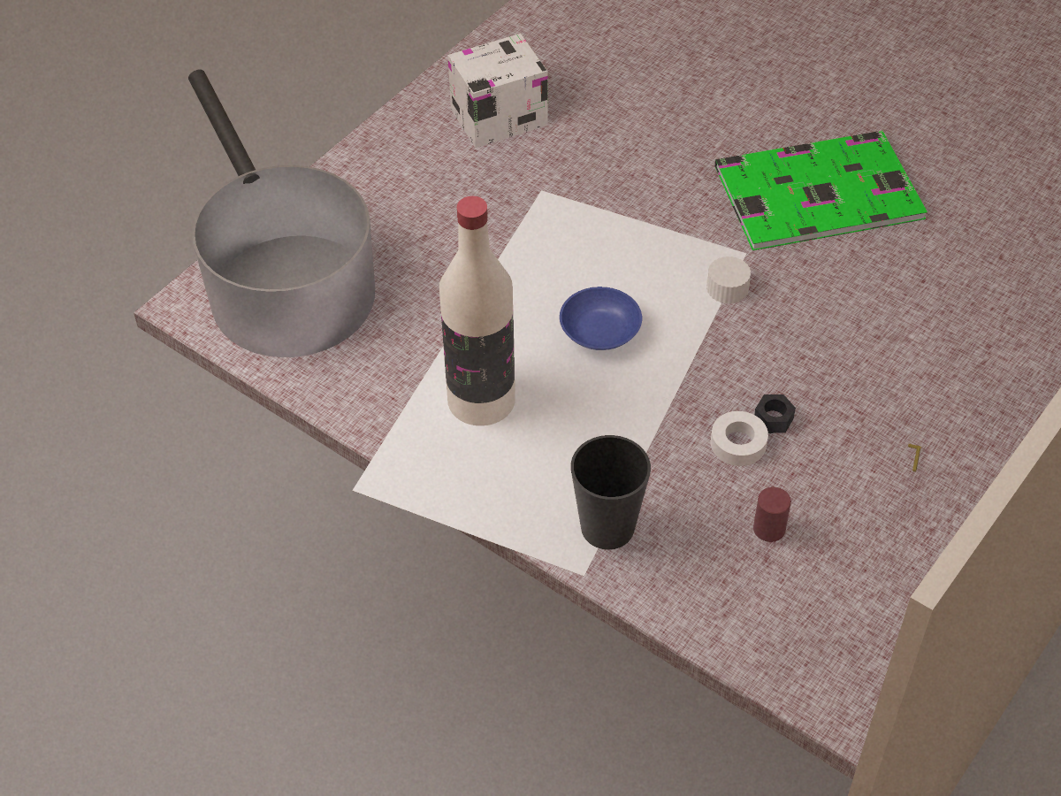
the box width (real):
0.4 ft
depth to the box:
6.8 ft
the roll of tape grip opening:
0.2 ft
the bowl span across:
0.3 ft
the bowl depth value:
6.4 ft
